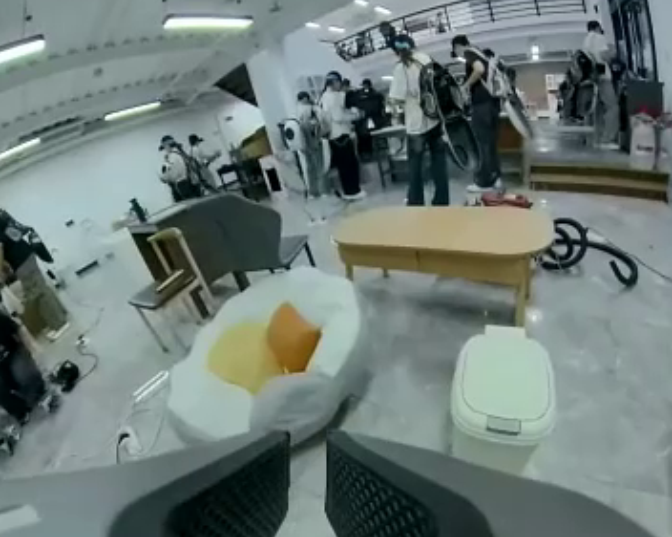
What's the range from the camera to the wooden table @ column 445, row 239 (metres)?
Answer: 1.10 metres
depth from camera for point column 272, row 94
(in metres)
Answer: 4.76 metres
How much distance lies between the wooden table @ column 445, row 239 and point column 272, row 94, point to point (metres)?
Answer: 5.00 metres
Depth to point column 495, row 102, please. (in metres)
Answer: 2.47 metres
